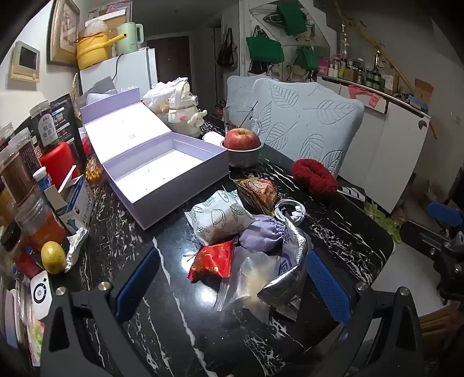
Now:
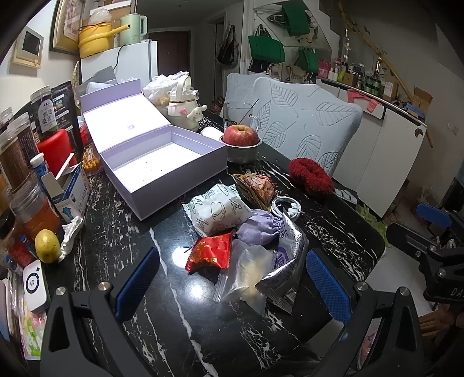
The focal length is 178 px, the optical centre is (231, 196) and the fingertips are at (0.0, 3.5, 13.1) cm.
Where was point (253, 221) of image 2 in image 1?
[255, 226]
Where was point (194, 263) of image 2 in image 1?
[196, 272]
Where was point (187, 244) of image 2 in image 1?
[190, 253]
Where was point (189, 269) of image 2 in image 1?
[192, 278]
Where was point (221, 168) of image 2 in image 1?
[223, 173]
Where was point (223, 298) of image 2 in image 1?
[225, 307]
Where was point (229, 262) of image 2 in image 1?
[230, 271]
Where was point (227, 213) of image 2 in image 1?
[228, 221]
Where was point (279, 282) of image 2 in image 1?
[281, 290]
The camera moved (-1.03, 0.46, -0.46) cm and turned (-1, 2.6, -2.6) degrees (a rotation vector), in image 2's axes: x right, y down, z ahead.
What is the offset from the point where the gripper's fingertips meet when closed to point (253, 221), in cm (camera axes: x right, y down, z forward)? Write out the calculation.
Match in image 1: (255, 226)
Lens distortion: small
Corrected for the turn = (255, 226) rotated by (1, -2.6, 2.6) degrees = (245, 224)
Shift in x = 245 − 253 = -8 px, too small to triangulate
Estimated depth ≈ 24.1 cm
Right of the camera = (x − centre x) × depth / focal length = (253 − 231) × 24.1 / 178 = 3.0 cm
Down from the camera = (y − centre y) × depth / focal length = (221 − 196) × 24.1 / 178 = 3.4 cm
Offset = (right, down, depth) − fingertips = (3.0, 3.4, 24.1) − (0.0, 3.5, 13.1) = (3.0, -0.1, 11.0) cm
Is that point where the fingertips would close? no
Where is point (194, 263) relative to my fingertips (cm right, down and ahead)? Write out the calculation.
Match in image 1: (196, 272)
Lens distortion: small
Corrected for the turn = (196, 272) rotated by (1, -2.6, 2.6) degrees = (184, 267)
Shift in x = 184 − 194 = -10 px
Pixels from centre = 184 − 231 = -47 px
Depth = (focal length × move right − pixels from centre × move ahead) / shift = (178 × (-1.03) − (-47) × (-0.46)) / (-10) = (-183.34 − 21.62) / (-10) = -204.96 / (-10) = 20.5 cm
Right of the camera ≈ -4.5 cm
Down from the camera ≈ 8.3 cm
Offset = (right, down, depth) − fingertips = (-4.5, 8.3, 20.5) − (0.0, 3.5, 13.1) = (-4.5, 4.8, 7.4) cm
Is that point where the fingertips would close? no
